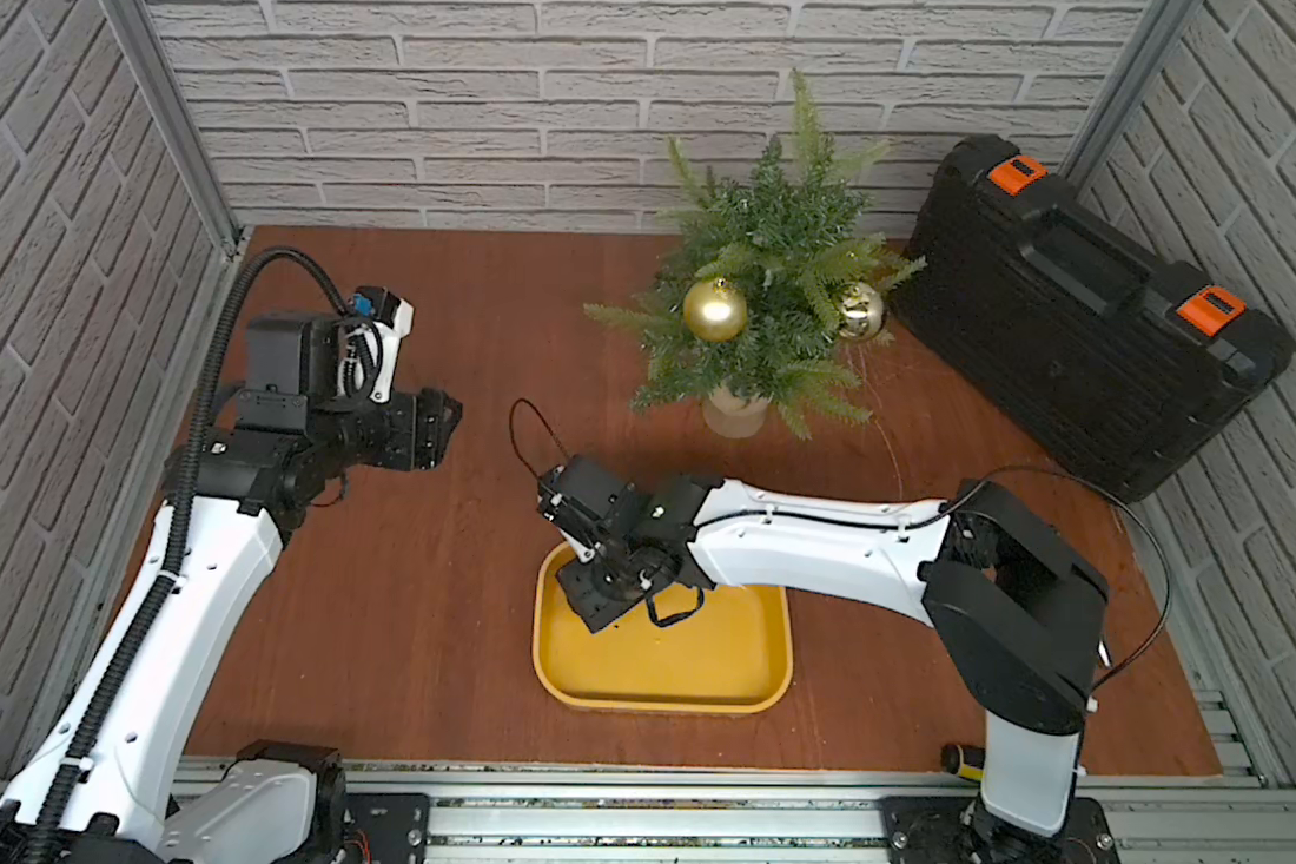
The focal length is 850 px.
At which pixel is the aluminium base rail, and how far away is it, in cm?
(397, 841), 75.0 cm
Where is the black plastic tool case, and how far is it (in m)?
(1115, 361), 0.863 m
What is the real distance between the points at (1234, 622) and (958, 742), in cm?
35.3
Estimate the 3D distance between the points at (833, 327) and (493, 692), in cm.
48.1
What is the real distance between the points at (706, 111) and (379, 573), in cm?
69.3
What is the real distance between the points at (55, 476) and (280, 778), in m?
0.448
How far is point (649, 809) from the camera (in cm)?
78.3
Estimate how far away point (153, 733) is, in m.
0.423
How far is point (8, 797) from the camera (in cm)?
39.9
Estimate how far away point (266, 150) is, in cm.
116.0
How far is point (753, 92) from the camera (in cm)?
109.0
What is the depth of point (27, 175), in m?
0.824
